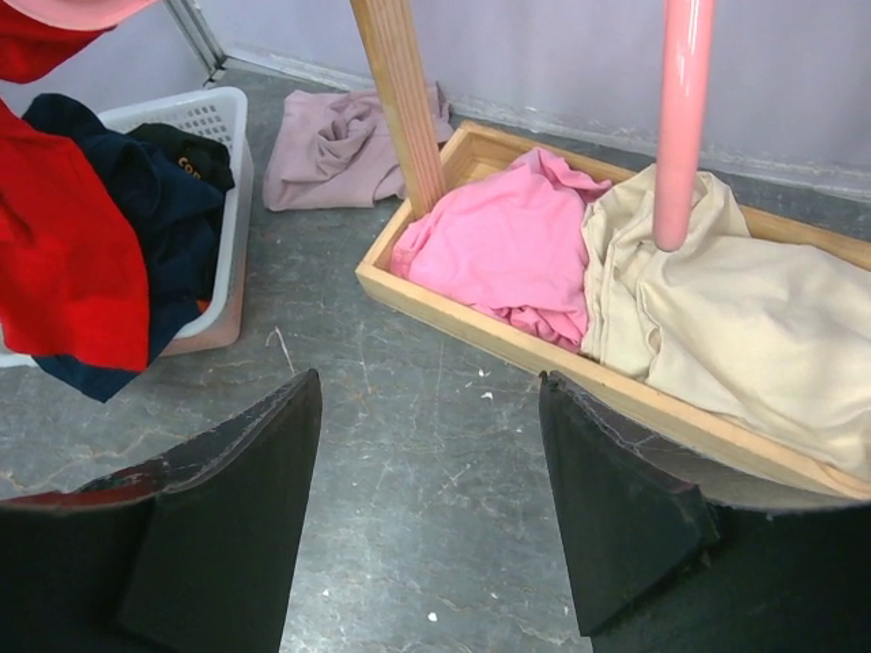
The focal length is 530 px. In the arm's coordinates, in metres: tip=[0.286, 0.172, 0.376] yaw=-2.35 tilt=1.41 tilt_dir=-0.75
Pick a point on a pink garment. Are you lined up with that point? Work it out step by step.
Pink garment: at (504, 245)
Going straight down, the gripper lands at: (502, 550)
Offset right in the image ≈ 0.024 m
Offset up in the image ≈ 0.282 m
Image right, in the arm's axes = (cos(yaw), sin(yaw)) = (cos(-2.35), sin(-2.35)) = (-0.703, -0.711)
Image up, in the arm's axes = (-sin(yaw), cos(yaw)) = (0.711, -0.703)
Move = offset right · image right + offset up · image up = 0.024 · (-0.703, -0.711) + 0.282 · (0.711, -0.703) = (0.184, -0.215) m
Target = tip + move = (0.286, 0.172) + (0.184, -0.215) = (0.470, -0.043) m
Distance to move = √(0.184² + (-0.215)²) = 0.283 m
Lined up (within 0.02 m)? 0.283 ≥ 0.02, so no
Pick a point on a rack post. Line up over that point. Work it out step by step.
Rack post: at (398, 94)
Going straight down, the gripper lands at: (502, 550)
Offset right in the image ≈ -0.053 m
Offset up in the image ≈ 0.331 m
Image right, in the arm's axes = (cos(yaw), sin(yaw)) = (cos(-2.35), sin(-2.35)) = (-0.703, -0.711)
Image up, in the arm's axes = (-sin(yaw), cos(yaw)) = (0.711, -0.703)
Move = offset right · image right + offset up · image up = -0.053 · (-0.703, -0.711) + 0.331 · (0.711, -0.703) = (0.273, -0.195) m
Target = tip + move = (0.286, 0.172) + (0.273, -0.195) = (0.559, -0.023) m
Distance to move = √(0.273² + (-0.195)²) = 0.335 m
Lined up before the move (within 0.02 m)? 0.335 ≥ 0.02, so no
